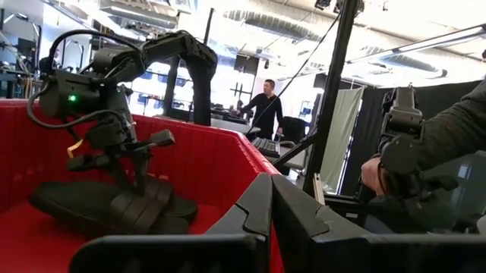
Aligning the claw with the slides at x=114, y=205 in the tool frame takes 0.223 m to the left and 0.181 m down.
